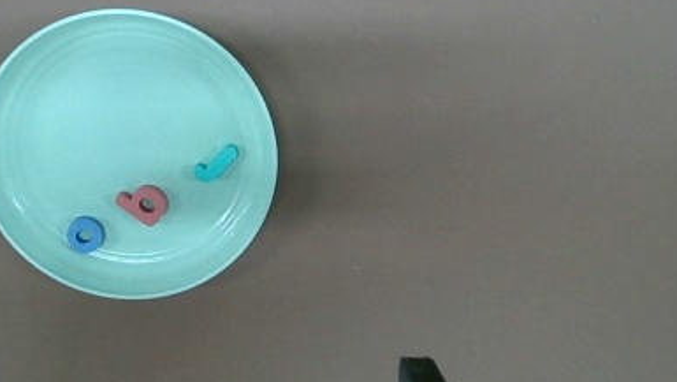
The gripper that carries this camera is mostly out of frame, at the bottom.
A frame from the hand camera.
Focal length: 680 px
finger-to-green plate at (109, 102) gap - 31.0 cm.
